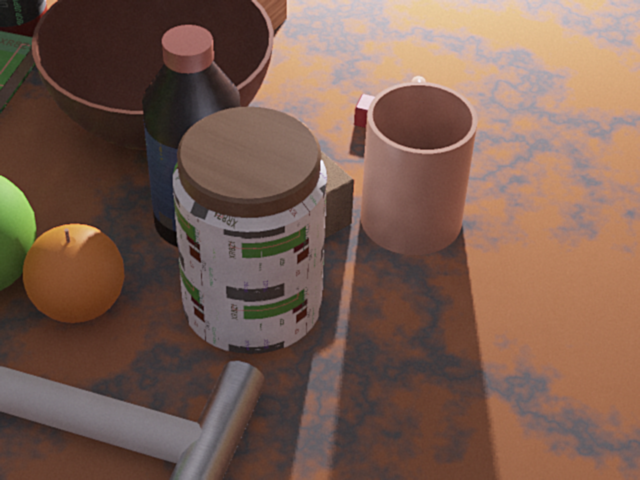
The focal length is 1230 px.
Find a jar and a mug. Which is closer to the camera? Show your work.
Jar: pixel (250, 228), depth ≈ 67.6 cm
Mug: pixel (415, 181), depth ≈ 77.4 cm
Depths: 67.6 < 77.4
Closer: jar
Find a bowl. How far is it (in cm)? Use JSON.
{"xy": [130, 55], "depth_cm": 93.9}
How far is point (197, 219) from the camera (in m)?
0.683
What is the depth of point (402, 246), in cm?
81.7
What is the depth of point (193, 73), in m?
0.735
